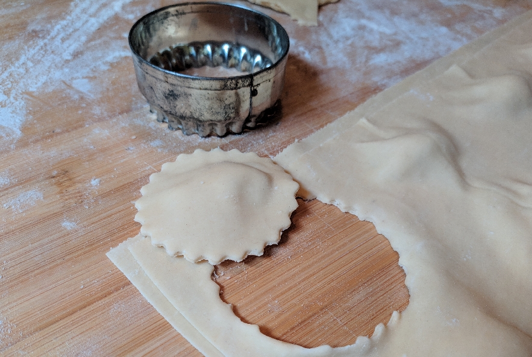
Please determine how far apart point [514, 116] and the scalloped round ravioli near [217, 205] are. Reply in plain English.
Looks like 0.178 meters.

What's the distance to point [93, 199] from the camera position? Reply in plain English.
It's about 0.311 meters away.

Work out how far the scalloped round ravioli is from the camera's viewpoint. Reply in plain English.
Maybe 0.286 meters.

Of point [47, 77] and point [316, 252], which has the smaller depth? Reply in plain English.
Point [316, 252] is closest.

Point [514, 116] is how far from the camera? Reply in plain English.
The camera is 0.351 meters from point [514, 116].

